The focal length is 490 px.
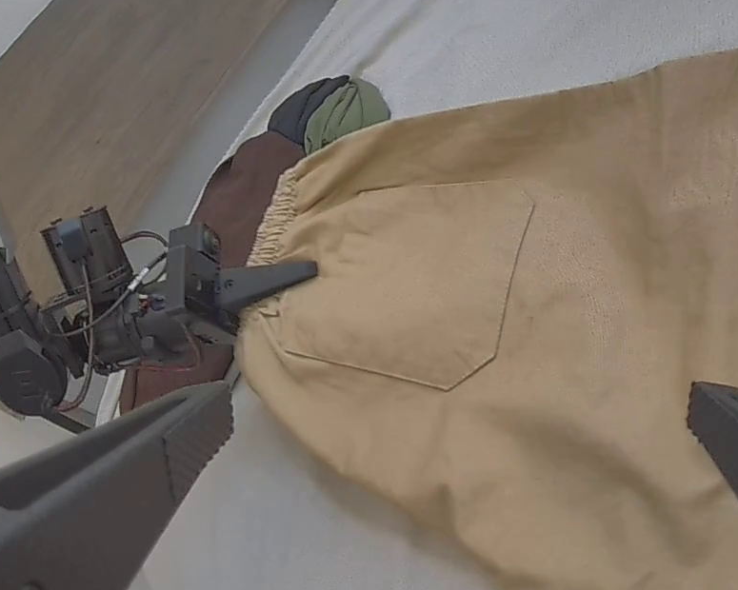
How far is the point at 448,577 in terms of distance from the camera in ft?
0.729

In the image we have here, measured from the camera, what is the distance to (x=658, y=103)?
192mm

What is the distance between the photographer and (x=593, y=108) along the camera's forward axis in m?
0.224

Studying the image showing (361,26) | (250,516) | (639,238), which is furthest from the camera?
(361,26)

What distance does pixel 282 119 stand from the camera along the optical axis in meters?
0.609

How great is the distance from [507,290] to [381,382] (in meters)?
0.083

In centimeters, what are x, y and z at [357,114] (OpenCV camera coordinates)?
(-1.5, -18.4, 49.2)

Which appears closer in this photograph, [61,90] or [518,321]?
[518,321]

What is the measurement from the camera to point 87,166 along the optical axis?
876 mm

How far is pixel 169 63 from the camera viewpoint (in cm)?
93.4

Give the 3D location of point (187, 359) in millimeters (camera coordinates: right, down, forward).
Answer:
(-134, 51, 373)

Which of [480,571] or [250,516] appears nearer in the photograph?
[480,571]

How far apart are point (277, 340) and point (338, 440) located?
8.8 cm

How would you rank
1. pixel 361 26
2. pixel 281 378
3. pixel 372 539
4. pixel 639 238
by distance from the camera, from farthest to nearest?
pixel 361 26, pixel 281 378, pixel 372 539, pixel 639 238

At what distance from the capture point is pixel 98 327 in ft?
1.216

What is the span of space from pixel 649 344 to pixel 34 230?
984 mm

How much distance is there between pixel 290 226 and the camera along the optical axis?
1.190ft

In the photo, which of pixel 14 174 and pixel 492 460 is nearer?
pixel 492 460

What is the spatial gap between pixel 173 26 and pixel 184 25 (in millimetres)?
23

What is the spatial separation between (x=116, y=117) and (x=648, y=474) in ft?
3.367

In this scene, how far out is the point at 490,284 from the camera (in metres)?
0.244

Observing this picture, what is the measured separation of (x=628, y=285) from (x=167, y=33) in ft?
3.453

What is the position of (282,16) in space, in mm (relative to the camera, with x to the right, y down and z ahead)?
(-227, -640, 1048)
